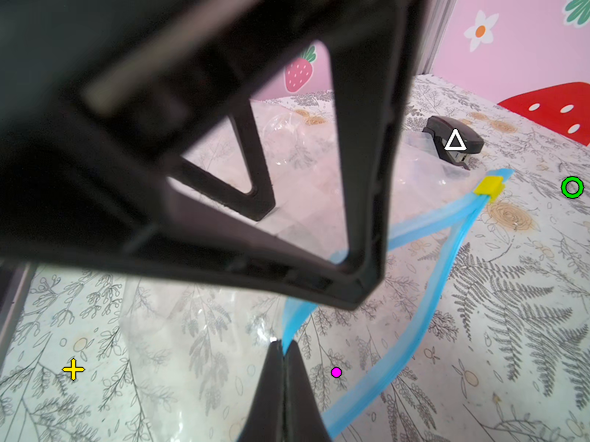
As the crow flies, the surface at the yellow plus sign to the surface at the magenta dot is 18 centimeters.
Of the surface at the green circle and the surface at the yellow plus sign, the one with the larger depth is the surface at the green circle.
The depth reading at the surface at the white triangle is 31 centimeters.
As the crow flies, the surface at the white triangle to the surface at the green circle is 16 centimeters.
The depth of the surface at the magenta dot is 18 centimeters.
